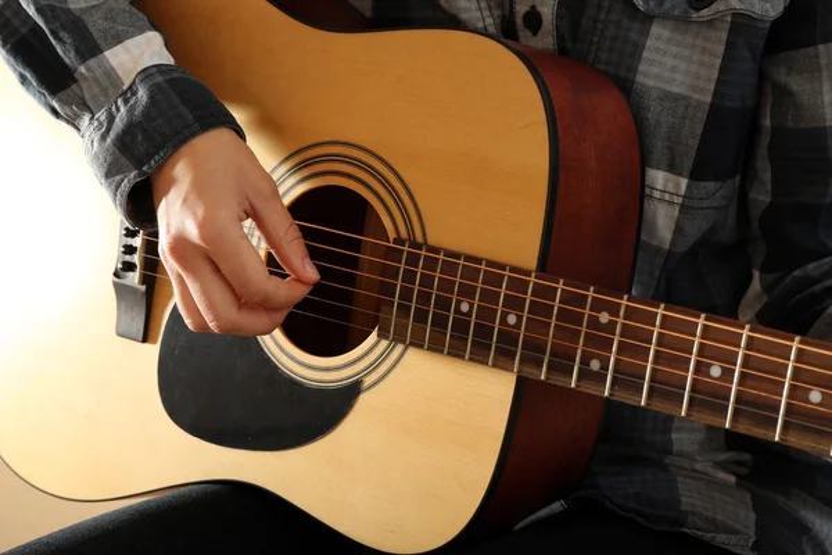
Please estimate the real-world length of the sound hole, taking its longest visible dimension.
11.0 cm

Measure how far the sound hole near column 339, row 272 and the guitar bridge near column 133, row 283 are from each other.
14.3 cm

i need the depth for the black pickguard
92.6 cm

